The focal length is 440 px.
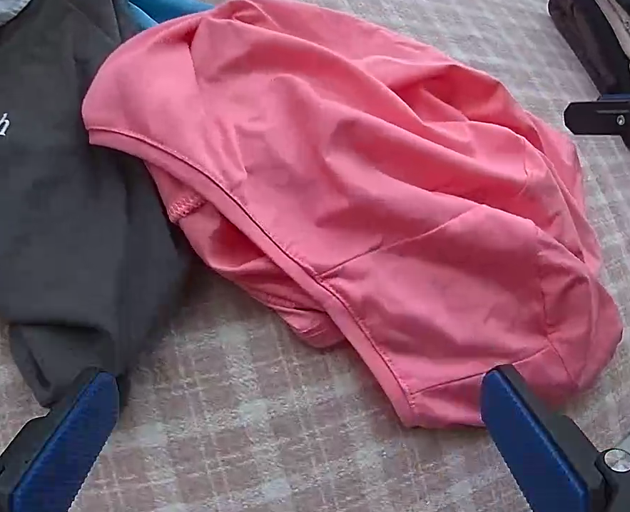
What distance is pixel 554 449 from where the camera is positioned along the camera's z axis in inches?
2.90

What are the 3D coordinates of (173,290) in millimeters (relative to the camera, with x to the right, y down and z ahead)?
(-65, 16, 195)

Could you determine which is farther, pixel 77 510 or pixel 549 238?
pixel 549 238

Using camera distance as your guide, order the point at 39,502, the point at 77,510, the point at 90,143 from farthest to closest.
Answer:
the point at 90,143 > the point at 77,510 > the point at 39,502

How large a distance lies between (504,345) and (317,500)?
0.421 feet

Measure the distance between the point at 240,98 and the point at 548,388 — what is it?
245 millimetres

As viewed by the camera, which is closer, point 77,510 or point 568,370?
point 77,510

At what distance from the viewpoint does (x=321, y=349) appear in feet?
0.729

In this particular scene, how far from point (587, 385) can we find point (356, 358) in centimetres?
16.0

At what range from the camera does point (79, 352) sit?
166mm

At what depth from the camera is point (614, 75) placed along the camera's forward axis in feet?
1.397

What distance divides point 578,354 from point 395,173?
0.523 ft

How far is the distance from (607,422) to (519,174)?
0.631 ft

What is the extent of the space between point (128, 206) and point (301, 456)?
14.9cm

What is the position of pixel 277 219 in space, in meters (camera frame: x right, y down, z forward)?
(-0.018, -0.017, 0.207)

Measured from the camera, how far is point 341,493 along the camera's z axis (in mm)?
195

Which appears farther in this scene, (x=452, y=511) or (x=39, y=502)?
(x=452, y=511)

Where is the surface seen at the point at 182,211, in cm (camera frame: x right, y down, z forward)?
(-6.1, -2.0, 19.4)

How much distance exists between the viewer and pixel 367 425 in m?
0.212

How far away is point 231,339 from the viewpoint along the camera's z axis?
0.212 m

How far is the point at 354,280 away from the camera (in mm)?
211

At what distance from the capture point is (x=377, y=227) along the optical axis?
215 millimetres

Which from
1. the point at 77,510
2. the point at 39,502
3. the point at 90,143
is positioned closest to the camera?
the point at 39,502
